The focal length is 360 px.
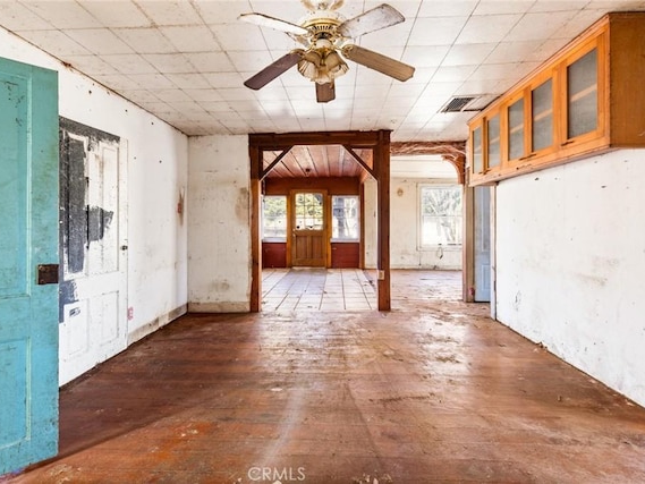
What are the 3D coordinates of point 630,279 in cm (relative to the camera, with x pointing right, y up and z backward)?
(214, -26, -250)

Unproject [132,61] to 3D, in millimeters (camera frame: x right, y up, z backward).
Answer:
(-1547, 1463, -2891)

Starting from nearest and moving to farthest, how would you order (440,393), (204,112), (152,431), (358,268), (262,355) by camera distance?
1. (152,431)
2. (440,393)
3. (262,355)
4. (204,112)
5. (358,268)

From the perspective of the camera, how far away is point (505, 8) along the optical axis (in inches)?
88.3

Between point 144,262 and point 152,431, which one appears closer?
point 152,431

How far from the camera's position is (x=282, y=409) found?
2.42 metres

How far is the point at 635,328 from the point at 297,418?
2368mm

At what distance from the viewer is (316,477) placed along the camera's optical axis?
1.76 m

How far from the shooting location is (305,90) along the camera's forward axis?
11.5 feet

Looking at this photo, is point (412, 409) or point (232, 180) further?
point (232, 180)

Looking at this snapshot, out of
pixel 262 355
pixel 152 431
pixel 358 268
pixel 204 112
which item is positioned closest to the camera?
pixel 152 431

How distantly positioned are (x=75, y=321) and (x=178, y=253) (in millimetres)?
2085

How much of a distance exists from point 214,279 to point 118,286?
5.90ft

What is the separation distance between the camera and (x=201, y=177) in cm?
526

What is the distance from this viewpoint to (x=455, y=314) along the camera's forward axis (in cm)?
502

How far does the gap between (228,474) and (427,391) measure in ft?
5.11

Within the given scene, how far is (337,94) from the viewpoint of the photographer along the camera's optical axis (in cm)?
365

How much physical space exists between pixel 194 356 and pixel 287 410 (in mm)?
1463

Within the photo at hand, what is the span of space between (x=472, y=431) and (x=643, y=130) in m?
2.16

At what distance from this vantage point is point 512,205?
422cm

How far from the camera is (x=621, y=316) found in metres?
2.59

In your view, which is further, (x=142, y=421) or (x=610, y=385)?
(x=610, y=385)

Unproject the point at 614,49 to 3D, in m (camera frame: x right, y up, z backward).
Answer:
(1.88, 1.24, -2.33)
